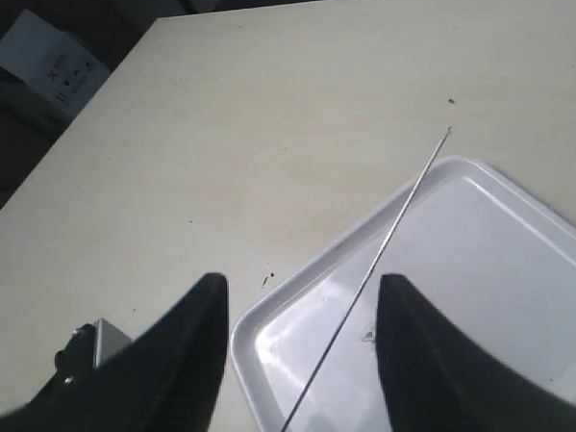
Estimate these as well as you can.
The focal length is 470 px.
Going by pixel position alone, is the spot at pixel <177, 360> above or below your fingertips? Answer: Below
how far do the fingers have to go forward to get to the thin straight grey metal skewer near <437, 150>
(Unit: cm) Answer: 30.3cm
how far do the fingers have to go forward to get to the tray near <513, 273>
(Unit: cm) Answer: 18.1cm
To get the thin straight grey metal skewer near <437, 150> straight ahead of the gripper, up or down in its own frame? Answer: Down
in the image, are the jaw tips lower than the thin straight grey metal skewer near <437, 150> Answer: Yes
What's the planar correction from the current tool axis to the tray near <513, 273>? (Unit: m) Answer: Right by 0.145m, then down by 0.102m
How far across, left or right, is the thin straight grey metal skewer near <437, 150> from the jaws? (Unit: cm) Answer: Right by 12.1cm
